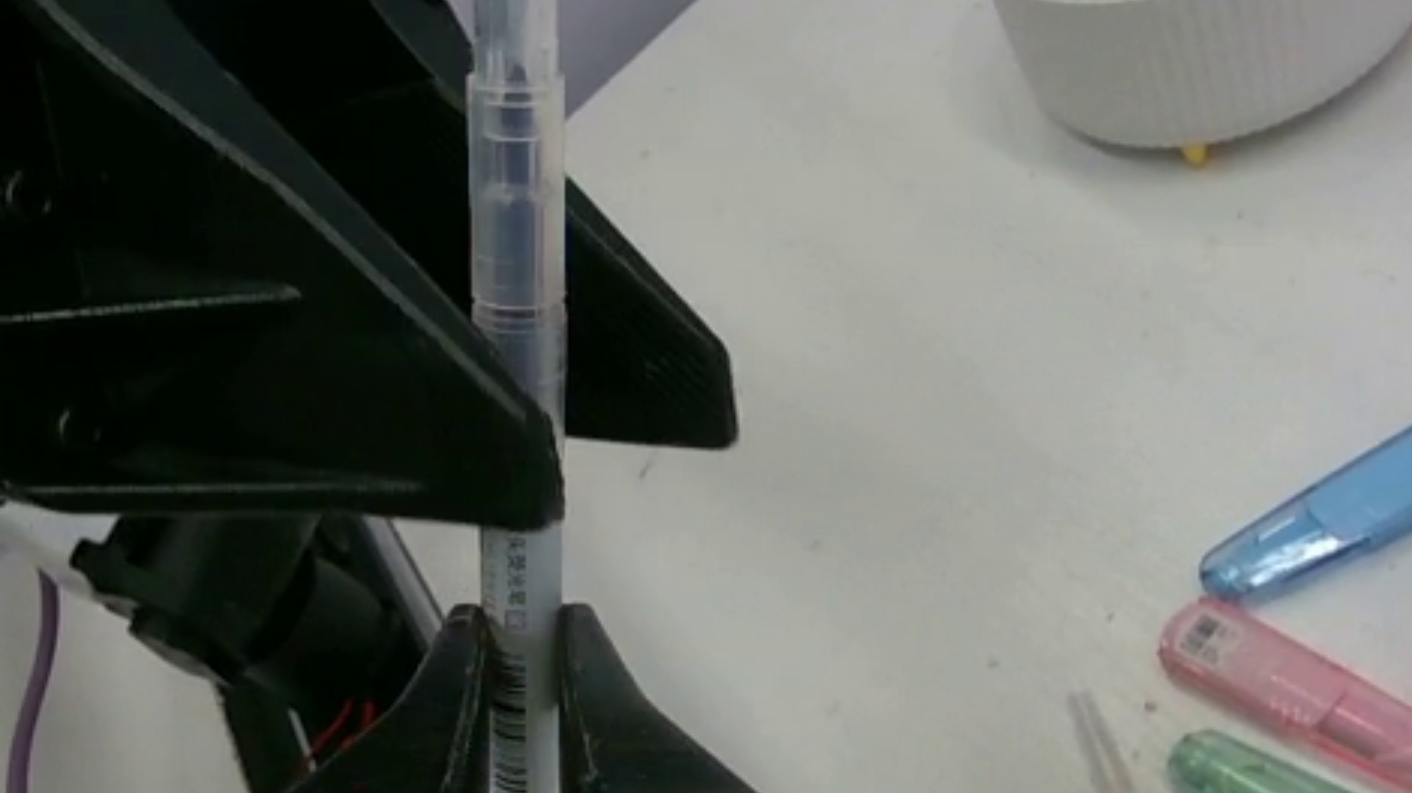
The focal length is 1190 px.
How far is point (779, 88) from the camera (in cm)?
62.4
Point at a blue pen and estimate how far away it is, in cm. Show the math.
Position in the image: (1410, 479)
Endpoints: (1323, 482), (1362, 552)
Size in pixels = sqrt((1362 - 1323)**2 + (552 - 482)**2) = 80 px
Real size ~ 2.4 cm
Depth = focal length * real size / size in pixels = 1190 * 2.4 / 80 = 35.7 cm
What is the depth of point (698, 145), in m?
0.636
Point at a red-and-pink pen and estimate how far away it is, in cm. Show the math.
Position in the image: (1224, 656)
Endpoints: (1305, 739), (1344, 667)
Size in pixels = sqrt((1344 - 1305)**2 + (739 - 667)**2) = 82 px
Real size ~ 2.3 cm
Depth = focal length * real size / size in pixels = 1190 * 2.3 / 82 = 33.4 cm
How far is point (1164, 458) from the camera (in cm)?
40.6
